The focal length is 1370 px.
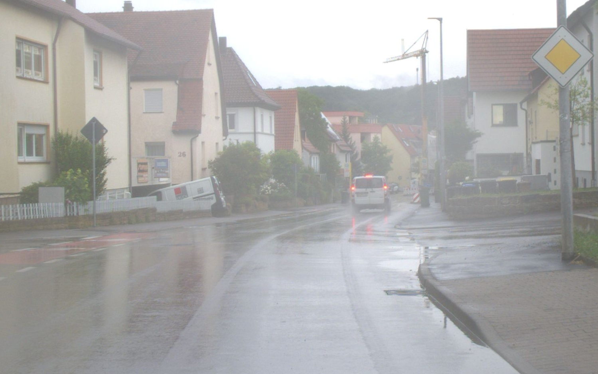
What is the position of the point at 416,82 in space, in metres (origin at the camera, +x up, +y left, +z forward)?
(1.37, -1.55, 18.13)

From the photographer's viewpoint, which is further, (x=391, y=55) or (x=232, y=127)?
(x=232, y=127)

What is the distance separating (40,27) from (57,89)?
9.28 ft

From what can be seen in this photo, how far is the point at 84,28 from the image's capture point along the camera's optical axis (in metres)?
50.1

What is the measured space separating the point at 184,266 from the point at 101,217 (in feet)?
103

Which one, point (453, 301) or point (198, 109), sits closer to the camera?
point (453, 301)

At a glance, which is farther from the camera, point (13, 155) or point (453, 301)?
point (13, 155)

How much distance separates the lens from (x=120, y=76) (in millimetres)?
53375

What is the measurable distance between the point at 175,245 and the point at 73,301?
20.4 m

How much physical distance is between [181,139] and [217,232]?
9.11m

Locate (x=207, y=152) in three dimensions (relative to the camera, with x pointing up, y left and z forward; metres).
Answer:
(1.76, 4.69, 70.28)

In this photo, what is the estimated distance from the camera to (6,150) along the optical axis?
42.7m

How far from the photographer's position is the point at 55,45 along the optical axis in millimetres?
48640

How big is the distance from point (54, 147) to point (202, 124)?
860 inches

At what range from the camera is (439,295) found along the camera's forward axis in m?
16.3

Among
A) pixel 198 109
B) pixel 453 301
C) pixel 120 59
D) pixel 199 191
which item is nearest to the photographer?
pixel 453 301

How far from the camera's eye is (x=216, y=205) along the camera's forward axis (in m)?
58.4

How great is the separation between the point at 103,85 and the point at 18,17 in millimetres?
7328

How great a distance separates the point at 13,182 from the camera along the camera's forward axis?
142 ft

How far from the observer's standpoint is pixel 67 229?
111 feet

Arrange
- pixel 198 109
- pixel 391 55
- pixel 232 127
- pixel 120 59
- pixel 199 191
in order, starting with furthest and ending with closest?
pixel 232 127
pixel 198 109
pixel 199 191
pixel 120 59
pixel 391 55

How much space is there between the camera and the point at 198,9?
7452 cm

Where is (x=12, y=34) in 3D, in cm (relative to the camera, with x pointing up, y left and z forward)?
(481, 909, 4329)
